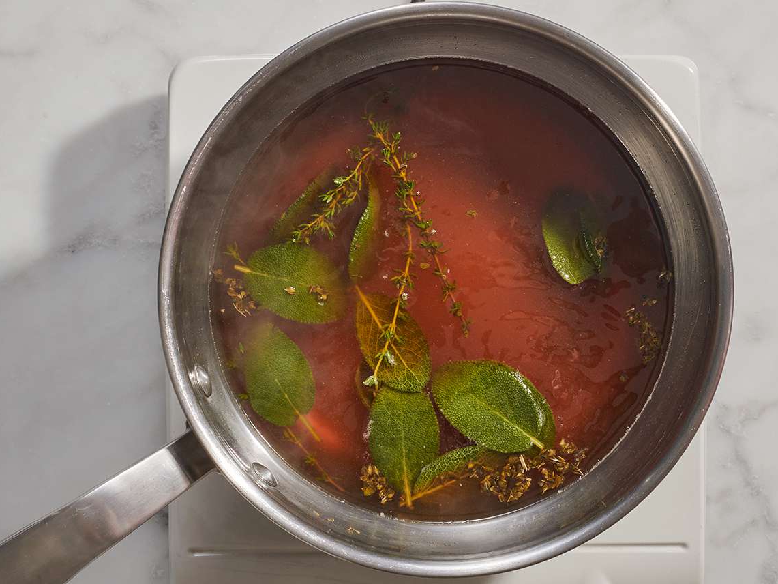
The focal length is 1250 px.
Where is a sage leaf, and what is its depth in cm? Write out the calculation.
Position in the image: (491, 404)
Edge pixels: (435, 372), (546, 444)
Apparent size = √((546 - 435)² + (444 - 372)²) = 132 px
Real size ≈ 5.0 cm
Distance = focal length × real size / apparent size = 1250 × 5.0 / 132 = 47.3 cm
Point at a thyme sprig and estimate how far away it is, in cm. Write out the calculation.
Position in the image: (414, 218)
Edge pixels: (369, 114), (466, 335)
Apparent size = √((466 - 369)² + (335 - 114)²) = 241 px
Real size ≈ 9.2 cm
Distance = focal length × real size / apparent size = 1250 × 9.2 / 241 = 47.7 cm
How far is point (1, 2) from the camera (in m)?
0.57
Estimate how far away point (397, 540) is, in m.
0.47
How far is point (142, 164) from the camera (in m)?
0.56
